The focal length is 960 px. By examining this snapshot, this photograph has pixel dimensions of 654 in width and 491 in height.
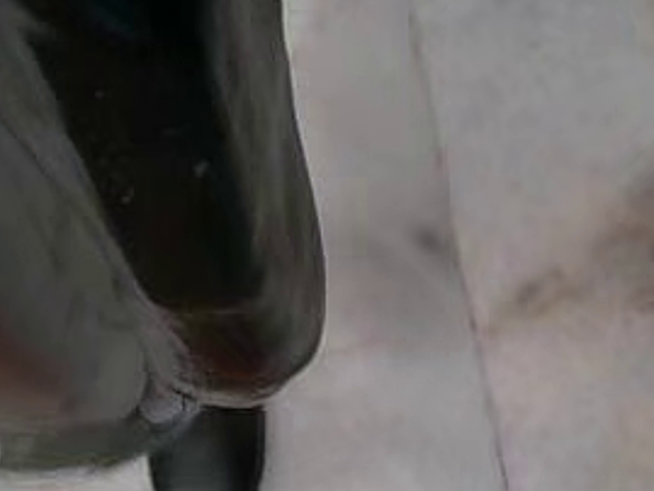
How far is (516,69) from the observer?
25.54 inches

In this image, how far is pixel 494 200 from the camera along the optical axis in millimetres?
625

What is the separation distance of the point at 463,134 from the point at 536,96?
0.184ft

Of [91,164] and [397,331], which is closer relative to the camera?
[91,164]

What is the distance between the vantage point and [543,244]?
61.4cm

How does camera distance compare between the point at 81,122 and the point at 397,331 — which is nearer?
the point at 81,122

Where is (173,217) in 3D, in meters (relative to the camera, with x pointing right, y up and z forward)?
(-0.010, 0.002, 0.066)

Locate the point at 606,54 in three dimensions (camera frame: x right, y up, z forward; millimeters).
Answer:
(188, 128, 647)

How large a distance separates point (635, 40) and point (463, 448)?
0.30 meters

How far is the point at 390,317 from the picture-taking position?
0.61 metres

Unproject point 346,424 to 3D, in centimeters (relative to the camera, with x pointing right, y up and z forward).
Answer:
(1.2, -11.2, 59.1)

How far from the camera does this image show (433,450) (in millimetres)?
582

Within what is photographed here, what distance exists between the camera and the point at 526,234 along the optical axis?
0.62m

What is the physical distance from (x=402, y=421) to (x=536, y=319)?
108mm

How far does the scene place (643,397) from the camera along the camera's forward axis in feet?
1.91

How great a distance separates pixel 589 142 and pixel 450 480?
24.1 centimetres

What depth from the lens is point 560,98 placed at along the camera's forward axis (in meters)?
0.64

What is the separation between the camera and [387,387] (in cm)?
59.6

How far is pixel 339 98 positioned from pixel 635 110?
0.646ft

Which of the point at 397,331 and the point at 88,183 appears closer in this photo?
the point at 88,183

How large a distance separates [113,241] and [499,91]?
600 mm
